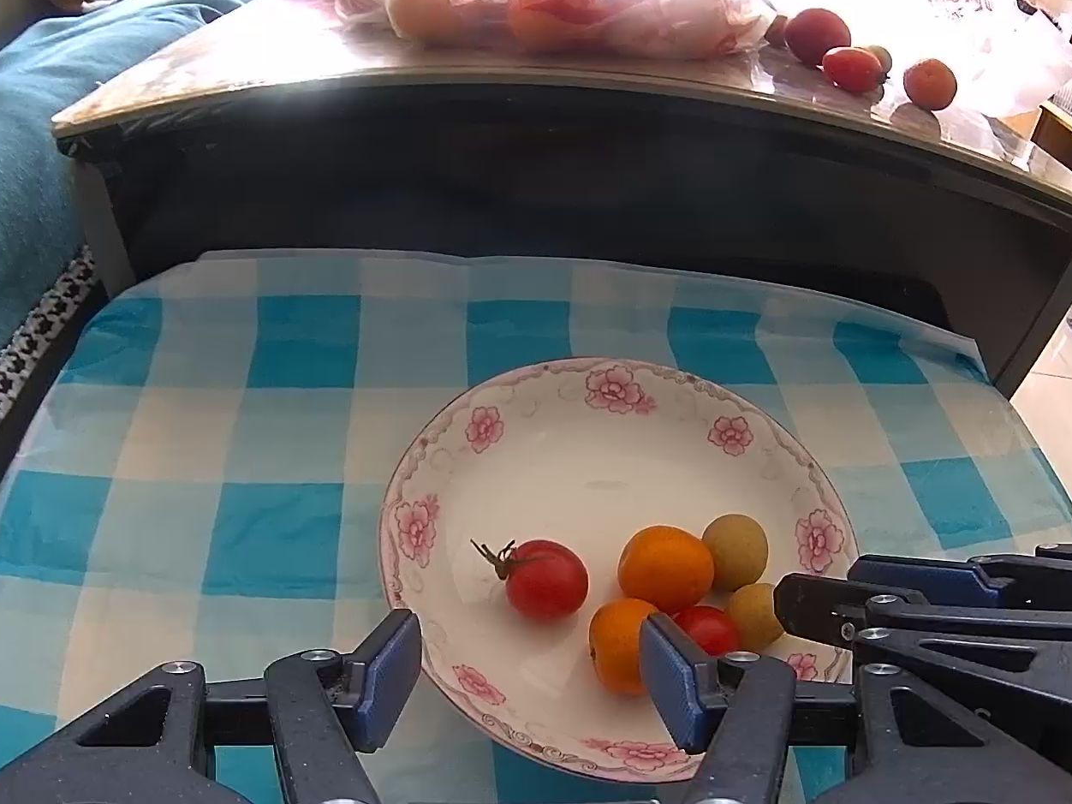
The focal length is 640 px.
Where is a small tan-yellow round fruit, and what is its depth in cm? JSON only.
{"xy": [738, 543], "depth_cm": 23.2}
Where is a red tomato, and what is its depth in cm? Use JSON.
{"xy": [543, 574], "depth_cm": 22.0}
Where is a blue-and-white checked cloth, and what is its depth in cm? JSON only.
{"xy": [191, 497], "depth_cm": 24.9}
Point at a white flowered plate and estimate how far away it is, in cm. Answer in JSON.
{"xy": [580, 454], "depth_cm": 27.7}
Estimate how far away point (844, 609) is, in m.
0.152
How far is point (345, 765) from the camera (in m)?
0.071
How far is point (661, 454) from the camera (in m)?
0.280
